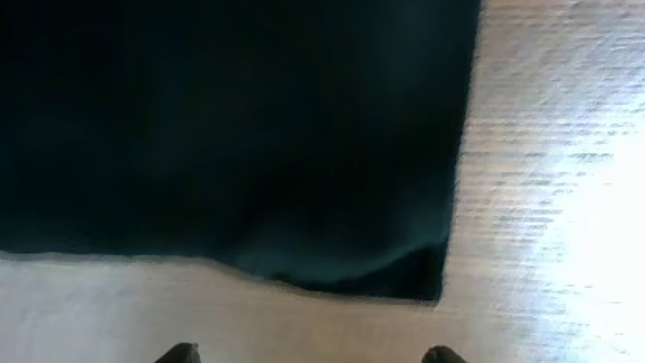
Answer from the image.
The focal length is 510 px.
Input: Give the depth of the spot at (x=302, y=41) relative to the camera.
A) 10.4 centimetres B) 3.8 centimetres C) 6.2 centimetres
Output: A) 10.4 centimetres
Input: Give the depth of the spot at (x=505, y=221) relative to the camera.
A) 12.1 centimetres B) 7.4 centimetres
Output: A) 12.1 centimetres
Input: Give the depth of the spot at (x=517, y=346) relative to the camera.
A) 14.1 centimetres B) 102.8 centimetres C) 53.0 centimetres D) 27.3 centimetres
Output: A) 14.1 centimetres
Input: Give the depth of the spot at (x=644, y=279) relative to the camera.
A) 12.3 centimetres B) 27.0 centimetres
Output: A) 12.3 centimetres
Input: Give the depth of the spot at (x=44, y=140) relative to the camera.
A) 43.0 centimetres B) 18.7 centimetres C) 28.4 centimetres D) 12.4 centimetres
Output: D) 12.4 centimetres
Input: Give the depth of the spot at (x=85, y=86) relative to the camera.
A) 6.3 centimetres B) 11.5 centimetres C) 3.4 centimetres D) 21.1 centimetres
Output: B) 11.5 centimetres
